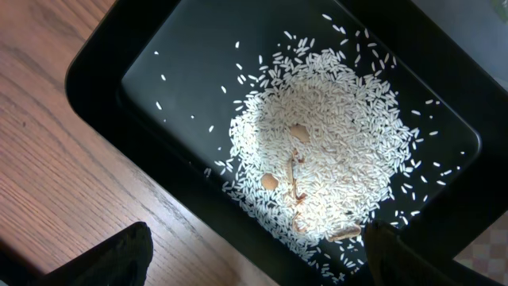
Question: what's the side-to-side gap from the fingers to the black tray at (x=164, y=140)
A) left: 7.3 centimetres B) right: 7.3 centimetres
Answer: A)

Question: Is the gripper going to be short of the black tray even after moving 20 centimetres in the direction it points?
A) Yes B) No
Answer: B)

